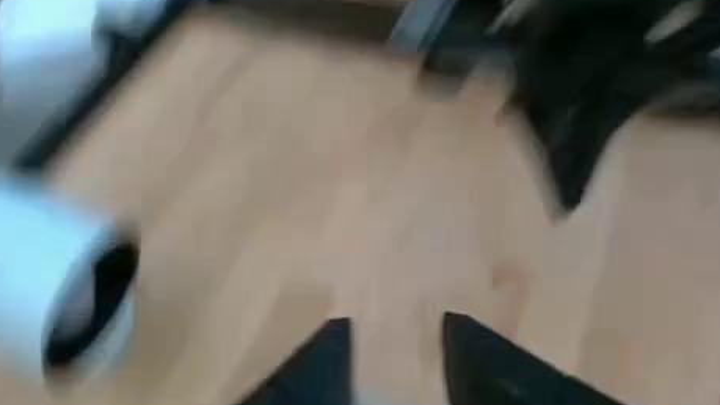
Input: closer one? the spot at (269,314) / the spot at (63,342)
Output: That's the spot at (63,342).
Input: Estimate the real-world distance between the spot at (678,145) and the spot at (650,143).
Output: About 2.3cm.
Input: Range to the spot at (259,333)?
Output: 39.4cm.
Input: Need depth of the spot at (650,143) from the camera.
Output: Roughly 46.0cm.
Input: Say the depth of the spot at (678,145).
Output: 45.6cm.
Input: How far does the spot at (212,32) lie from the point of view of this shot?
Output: 61.8cm, roughly.
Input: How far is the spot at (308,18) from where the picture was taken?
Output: Estimated at 59.6cm.
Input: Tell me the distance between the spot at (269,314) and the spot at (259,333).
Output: They're about 1.7cm apart.
